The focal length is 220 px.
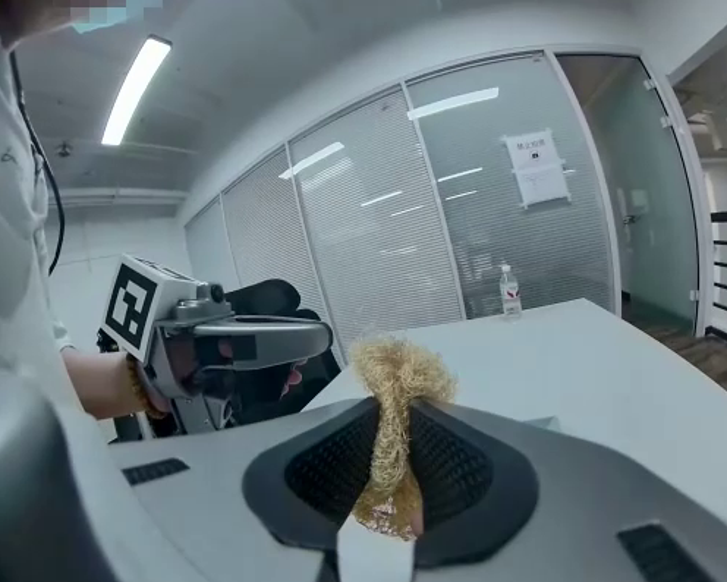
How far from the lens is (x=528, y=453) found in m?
0.04

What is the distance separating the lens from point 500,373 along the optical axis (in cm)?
43.8

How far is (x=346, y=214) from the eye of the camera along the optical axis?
1491mm

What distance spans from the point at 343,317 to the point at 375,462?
1.57m

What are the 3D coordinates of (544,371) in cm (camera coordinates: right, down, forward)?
(39.2, 18.0, 37.2)

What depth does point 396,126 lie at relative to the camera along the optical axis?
1.23 m

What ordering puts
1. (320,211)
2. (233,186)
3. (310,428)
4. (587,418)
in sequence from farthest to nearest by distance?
(233,186) → (320,211) → (587,418) → (310,428)

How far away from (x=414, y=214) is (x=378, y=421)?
1.35 m

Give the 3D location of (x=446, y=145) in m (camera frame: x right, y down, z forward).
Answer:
(0.470, -0.882, 1.136)

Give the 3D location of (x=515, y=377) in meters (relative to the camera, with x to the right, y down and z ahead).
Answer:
(0.330, 0.195, 0.401)

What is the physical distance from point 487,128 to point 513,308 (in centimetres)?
109.7

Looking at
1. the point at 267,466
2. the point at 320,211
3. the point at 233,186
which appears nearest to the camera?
the point at 267,466

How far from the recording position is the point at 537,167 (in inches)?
36.59

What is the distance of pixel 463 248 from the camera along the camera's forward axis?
4.001 ft

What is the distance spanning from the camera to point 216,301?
191 mm

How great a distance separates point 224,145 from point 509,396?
2.86m

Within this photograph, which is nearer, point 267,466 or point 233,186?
point 267,466

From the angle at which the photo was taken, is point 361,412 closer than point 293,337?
Yes

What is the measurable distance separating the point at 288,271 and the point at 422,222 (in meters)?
1.12

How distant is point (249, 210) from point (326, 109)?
105.3 cm

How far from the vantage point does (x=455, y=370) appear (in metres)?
0.53

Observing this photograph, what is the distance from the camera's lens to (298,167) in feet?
5.20

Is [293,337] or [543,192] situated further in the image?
[543,192]
